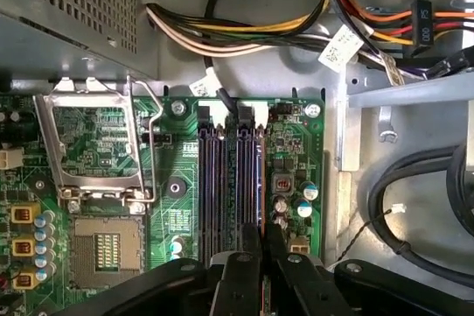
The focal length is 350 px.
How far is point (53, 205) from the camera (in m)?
0.188
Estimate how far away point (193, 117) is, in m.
0.185
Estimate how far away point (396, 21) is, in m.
0.161
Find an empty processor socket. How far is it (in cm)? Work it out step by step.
Pixel: (101, 255)
Opposite edges: (71, 252), (142, 252)
Apparent size = 142 - 71 = 71 px
Physical size ≈ 3.9 cm
Depth = focal length * physical size / apparent size = 350 * 3.9 / 71 = 19.2 cm
